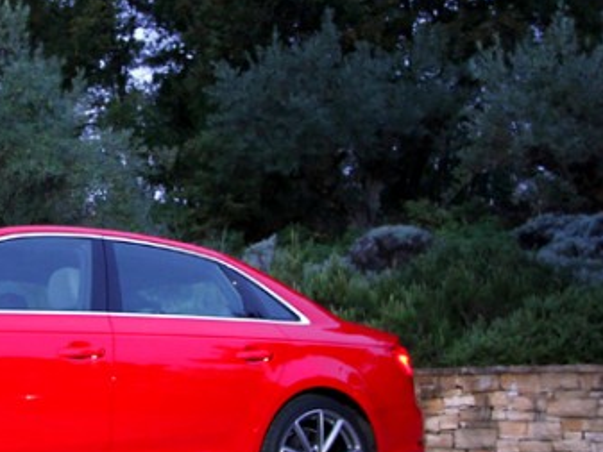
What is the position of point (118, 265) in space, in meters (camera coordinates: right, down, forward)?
(-0.90, 0.20, 6.55)

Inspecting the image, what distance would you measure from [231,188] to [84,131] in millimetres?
9735

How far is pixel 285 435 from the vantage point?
667 centimetres

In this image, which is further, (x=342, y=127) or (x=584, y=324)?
(x=342, y=127)

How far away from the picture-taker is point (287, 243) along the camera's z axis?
20.7 metres

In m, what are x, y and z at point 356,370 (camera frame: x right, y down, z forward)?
(0.28, 0.76, 7.10)

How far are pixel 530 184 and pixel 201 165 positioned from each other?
10.0 meters

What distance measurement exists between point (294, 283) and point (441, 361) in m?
2.70

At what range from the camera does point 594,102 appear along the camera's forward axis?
13.1m

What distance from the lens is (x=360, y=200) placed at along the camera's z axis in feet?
77.7

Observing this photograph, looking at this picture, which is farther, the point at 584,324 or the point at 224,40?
the point at 224,40

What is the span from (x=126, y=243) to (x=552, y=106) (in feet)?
24.2

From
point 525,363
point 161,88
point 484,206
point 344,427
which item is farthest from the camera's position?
point 161,88

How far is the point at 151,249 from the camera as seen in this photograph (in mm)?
6766

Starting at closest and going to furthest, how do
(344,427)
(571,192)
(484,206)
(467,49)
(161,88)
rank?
(344,427)
(571,192)
(484,206)
(467,49)
(161,88)

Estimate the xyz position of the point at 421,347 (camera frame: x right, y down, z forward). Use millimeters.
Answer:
(1037, 1075, 12051)

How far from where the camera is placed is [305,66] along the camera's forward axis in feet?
76.1

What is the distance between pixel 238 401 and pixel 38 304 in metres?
1.11

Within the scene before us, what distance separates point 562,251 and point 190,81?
13776 millimetres

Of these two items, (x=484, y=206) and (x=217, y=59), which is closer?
(x=484, y=206)

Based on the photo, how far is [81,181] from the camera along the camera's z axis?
12734mm

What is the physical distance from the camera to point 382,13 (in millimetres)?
26730

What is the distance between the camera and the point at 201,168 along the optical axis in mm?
24799
